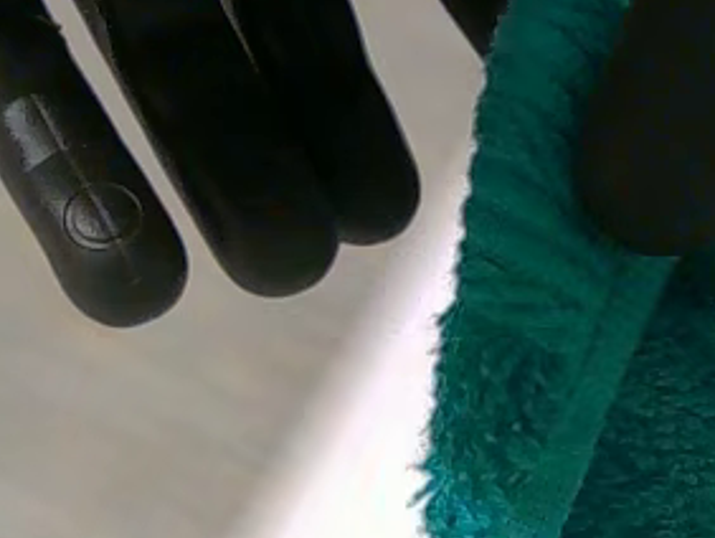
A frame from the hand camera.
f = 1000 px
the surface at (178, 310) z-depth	23.4 inches
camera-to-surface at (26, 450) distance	22.8 inches
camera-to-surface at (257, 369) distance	24.1 inches
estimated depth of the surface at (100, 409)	23.1 inches
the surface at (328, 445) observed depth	24.5 inches
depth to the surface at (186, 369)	23.6 inches
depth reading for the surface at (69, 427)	23.0 inches
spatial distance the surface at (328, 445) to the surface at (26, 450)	7.1 inches
